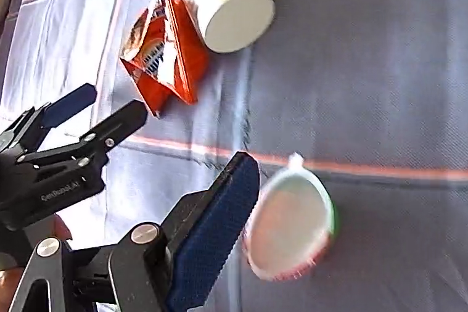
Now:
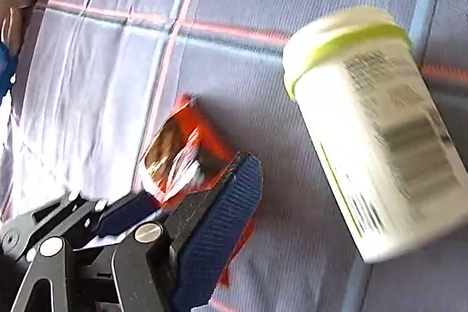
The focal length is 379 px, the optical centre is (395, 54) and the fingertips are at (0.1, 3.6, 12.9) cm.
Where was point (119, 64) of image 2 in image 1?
[86, 9]
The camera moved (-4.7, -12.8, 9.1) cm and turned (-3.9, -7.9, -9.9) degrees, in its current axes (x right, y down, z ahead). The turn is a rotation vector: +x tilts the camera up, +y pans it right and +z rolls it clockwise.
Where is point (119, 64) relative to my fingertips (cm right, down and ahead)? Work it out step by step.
In image 1: (86, 9)
Lens distortion: too large to triangulate
Depth ≈ 24.4 cm
Right of the camera ≈ -22.1 cm
Down from the camera ≈ 0.8 cm
Offset = (right, down, depth) - fingertips = (-22.1, 0.8, 24.4) - (0.1, 3.6, 12.9) = (-22.2, -2.8, 11.5) cm
If I closed now, would that point be between the fingertips? no
